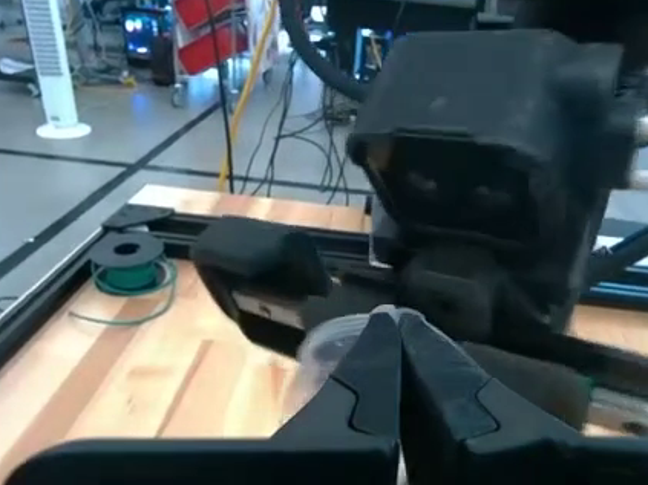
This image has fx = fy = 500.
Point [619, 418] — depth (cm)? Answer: approximately 11.7 cm
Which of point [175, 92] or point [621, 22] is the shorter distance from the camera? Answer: point [621, 22]
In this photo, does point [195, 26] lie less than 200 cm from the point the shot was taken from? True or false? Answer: false
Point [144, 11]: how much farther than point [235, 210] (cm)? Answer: approximately 332.4 cm
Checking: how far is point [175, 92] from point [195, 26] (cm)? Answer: approximately 54.1 cm
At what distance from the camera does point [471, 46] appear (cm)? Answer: approximately 11.7 cm
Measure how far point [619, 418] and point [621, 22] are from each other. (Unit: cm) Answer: approximately 10.8 cm
